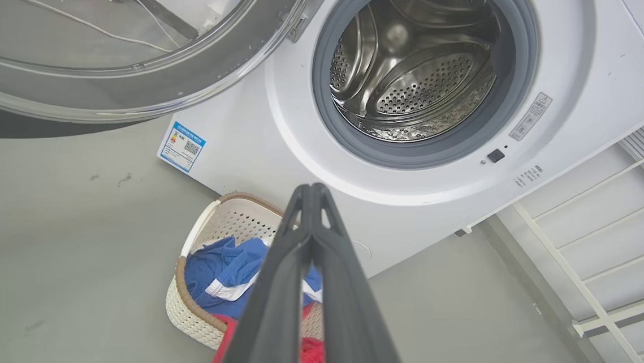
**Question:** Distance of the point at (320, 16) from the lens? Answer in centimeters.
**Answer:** 40.0 cm

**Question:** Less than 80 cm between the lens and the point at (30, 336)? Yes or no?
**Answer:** yes

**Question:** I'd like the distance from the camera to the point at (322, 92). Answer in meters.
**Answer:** 0.471 m

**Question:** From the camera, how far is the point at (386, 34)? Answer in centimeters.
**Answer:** 72.7 cm

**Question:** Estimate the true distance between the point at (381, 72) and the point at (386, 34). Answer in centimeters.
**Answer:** 10.1 cm

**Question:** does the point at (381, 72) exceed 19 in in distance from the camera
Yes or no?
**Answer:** yes

